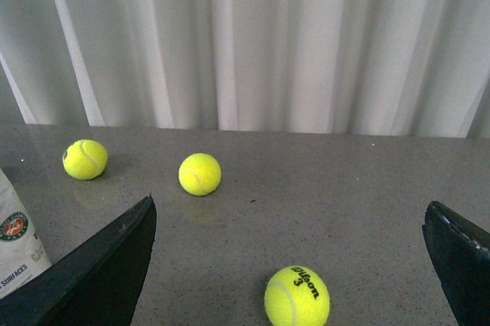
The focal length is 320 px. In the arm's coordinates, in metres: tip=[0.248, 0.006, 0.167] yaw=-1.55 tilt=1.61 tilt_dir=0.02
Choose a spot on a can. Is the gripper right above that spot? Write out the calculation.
Can: pixel (15, 249)
Where the gripper would land: below the image
Gap right in the image ≈ -0.245 m
Gap up in the image ≈ 0.141 m
Image right, in the arm's axes = (cos(yaw), sin(yaw)) = (cos(-1.55), sin(-1.55)) = (0.021, -1.000)
Image up, in the arm's axes = (-sin(yaw), cos(yaw)) = (1.000, 0.021)
Move = gap right * image right + gap up * image up = -0.245 * (0.021, -1.000) + 0.141 * (1.000, 0.021) = (0.136, 0.248) m
New position = tip + move = (0.248, 0.006) + (0.136, 0.248) = (0.384, 0.254) m
Distance to move = sqrt(0.136^2 + 0.248^2) = 0.283 m
Lined up (within 0.02 m)? 0.283 >= 0.02, so no
